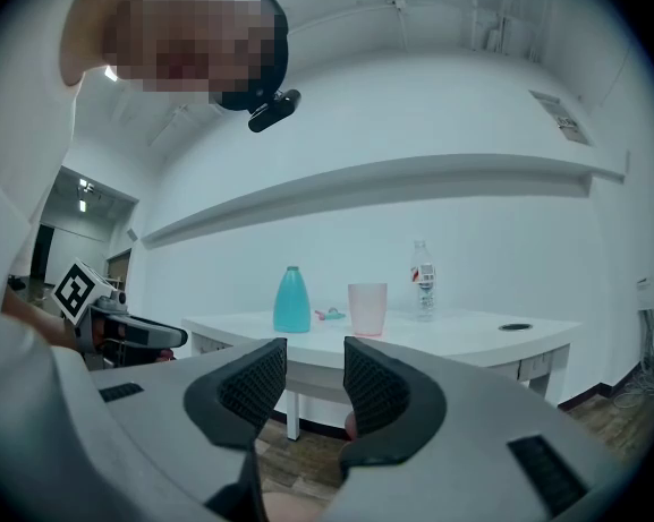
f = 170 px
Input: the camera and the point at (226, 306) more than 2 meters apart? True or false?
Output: False.
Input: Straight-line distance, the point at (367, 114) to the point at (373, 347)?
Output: Around 1.247 meters, point to point.
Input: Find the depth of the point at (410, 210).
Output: Its depth is about 0.841 meters.
